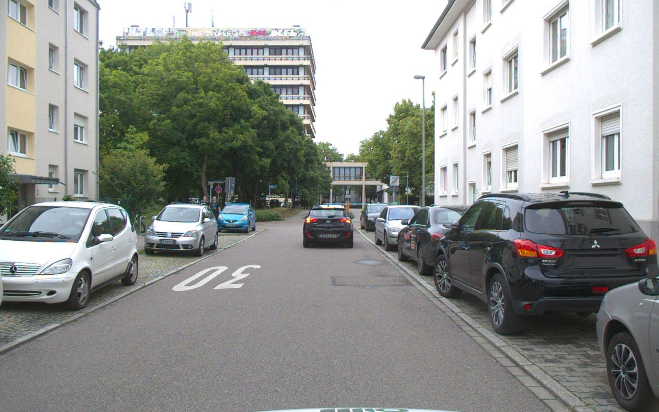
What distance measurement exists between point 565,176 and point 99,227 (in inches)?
452

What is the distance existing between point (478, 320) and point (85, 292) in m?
6.01

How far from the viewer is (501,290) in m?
6.69

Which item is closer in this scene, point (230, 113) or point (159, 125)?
point (159, 125)

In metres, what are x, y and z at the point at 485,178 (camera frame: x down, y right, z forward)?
(-0.93, 6.05, 22.32)

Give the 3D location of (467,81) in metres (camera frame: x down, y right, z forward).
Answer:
(-5.27, 6.05, 25.34)

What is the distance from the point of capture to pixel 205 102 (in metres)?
43.9

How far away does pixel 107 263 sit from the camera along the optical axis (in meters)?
9.70

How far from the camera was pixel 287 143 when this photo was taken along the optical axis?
52216mm

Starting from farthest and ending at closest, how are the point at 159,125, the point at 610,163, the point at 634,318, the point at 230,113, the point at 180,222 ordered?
the point at 230,113, the point at 159,125, the point at 180,222, the point at 610,163, the point at 634,318

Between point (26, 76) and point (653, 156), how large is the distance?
24.8 m

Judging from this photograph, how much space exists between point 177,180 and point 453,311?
4937 cm

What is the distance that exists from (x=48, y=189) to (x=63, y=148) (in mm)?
2462

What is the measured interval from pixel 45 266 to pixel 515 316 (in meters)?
6.67

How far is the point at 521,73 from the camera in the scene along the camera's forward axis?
18.0 meters

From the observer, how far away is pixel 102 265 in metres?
9.42

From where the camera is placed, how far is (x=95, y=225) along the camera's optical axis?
31.3ft

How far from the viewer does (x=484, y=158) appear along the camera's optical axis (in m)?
22.3

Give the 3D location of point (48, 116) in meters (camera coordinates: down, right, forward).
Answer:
(-3.91, -13.56, 26.28)

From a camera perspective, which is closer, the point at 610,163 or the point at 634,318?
the point at 634,318

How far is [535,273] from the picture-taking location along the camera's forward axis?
6028 millimetres

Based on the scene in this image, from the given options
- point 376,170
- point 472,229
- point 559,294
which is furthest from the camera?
point 376,170

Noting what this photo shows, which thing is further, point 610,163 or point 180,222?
point 180,222
